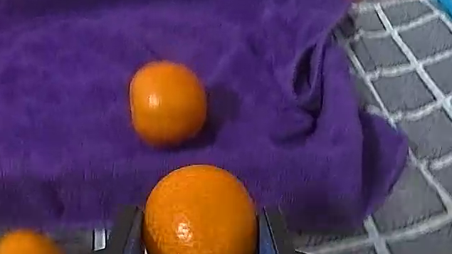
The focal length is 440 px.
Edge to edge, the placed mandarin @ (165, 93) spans 1.5 inches.
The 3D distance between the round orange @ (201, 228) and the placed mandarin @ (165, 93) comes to 4.6 inches.
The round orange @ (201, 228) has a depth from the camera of 4.1 inches.
